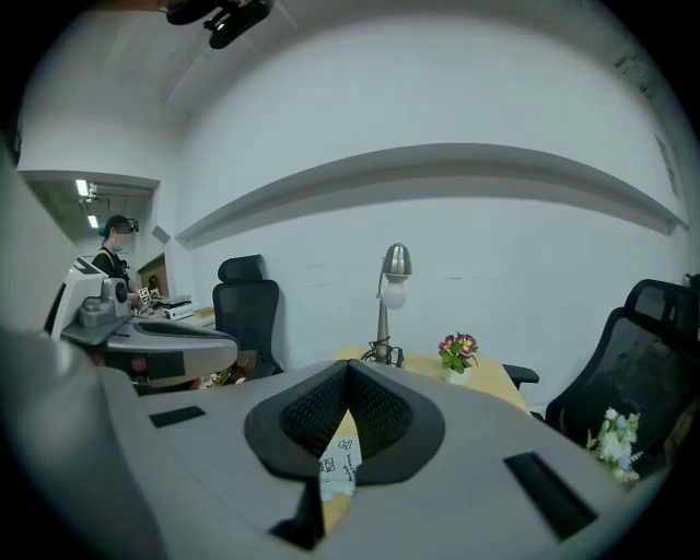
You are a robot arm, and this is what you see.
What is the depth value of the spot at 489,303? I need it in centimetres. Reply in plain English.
The spot at 489,303 is at a depth of 58.1 cm.
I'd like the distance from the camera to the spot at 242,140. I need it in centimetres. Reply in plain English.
Along the camera's viewing axis, the spot at 242,140 is 74.8 cm out.
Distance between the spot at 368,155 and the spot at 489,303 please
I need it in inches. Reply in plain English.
The distance separating the spot at 368,155 and the spot at 489,303 is roughly 31.2 in.
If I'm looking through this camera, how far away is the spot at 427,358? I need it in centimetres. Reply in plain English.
The spot at 427,358 appears at a camera distance of 53.3 cm.
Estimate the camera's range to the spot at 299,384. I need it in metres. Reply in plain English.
The spot at 299,384 sits 0.068 m from the camera.
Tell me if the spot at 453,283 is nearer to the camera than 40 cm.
No.
